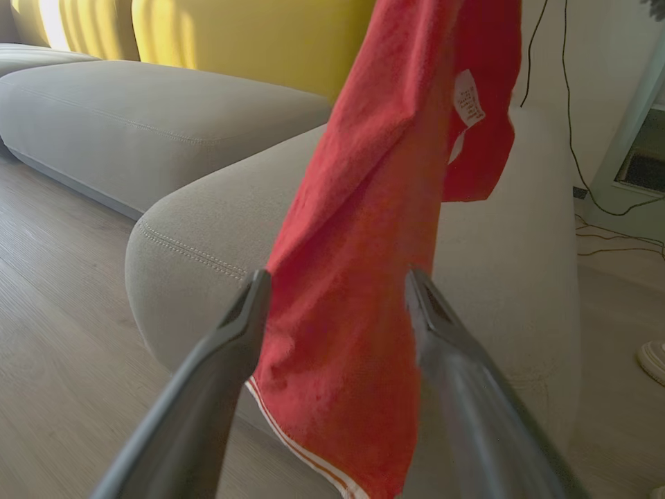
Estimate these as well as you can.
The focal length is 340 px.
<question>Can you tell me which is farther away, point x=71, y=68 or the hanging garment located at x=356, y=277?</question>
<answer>point x=71, y=68</answer>
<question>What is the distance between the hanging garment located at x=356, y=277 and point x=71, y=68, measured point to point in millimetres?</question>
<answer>about 1479 mm</answer>
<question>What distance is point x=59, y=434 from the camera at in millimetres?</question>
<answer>about 553 mm</answer>
